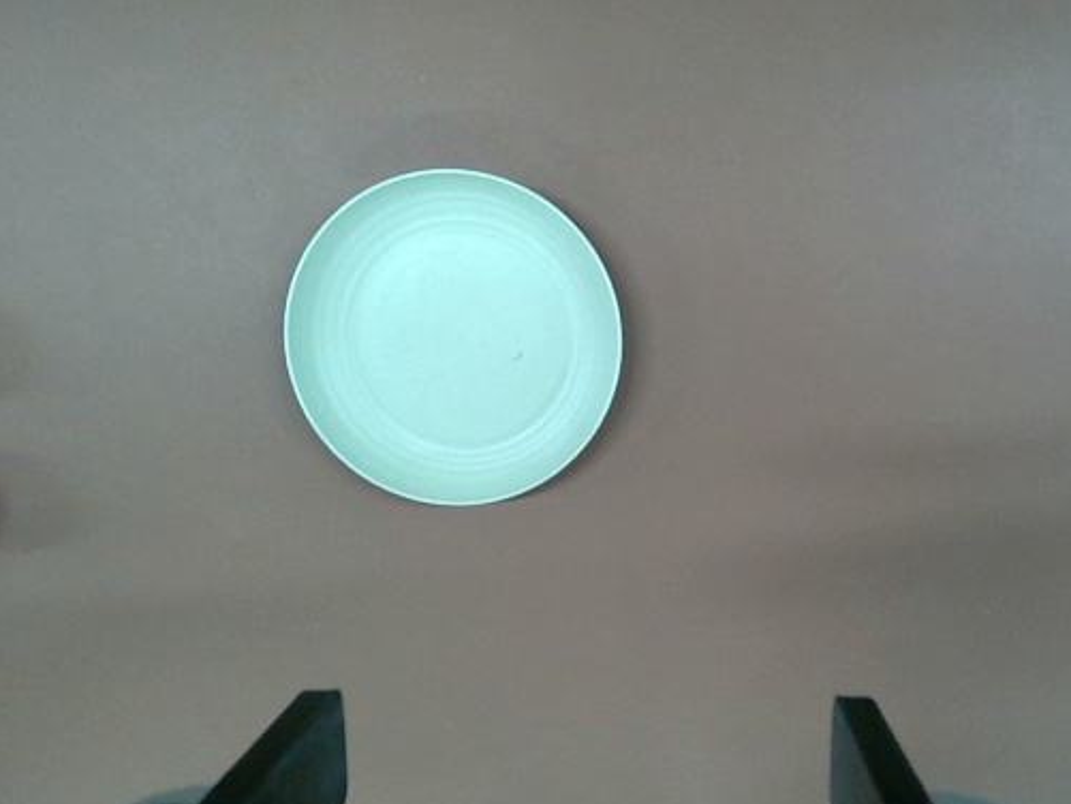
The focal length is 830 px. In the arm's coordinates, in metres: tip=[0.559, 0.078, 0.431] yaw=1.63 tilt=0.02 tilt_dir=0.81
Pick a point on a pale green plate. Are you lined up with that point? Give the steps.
Pale green plate: pixel (456, 338)
Where the gripper would land: (622, 417)
Offset right in the picture ≈ -0.115 m
Offset up in the picture ≈ 0.059 m
Picture right, in the arm's axes = (cos(yaw), sin(yaw)) = (cos(1.63), sin(1.63)) = (-0.059, 0.998)
Picture up, in the arm's axes = (-sin(yaw), cos(yaw)) = (-0.998, -0.059)
Move = offset right × picture right + offset up × picture up = -0.115 × (-0.059, 0.998) + 0.059 × (-0.998, -0.059) = (-0.052, -0.118) m
New position = tip + move = (0.559, 0.078) + (-0.052, -0.118) = (0.507, -0.040) m
Length of the move = √((-0.052)² + (-0.118)²) = 0.129 m
Lined up (within 0.02 m)? 0.129 ≥ 0.02, so no
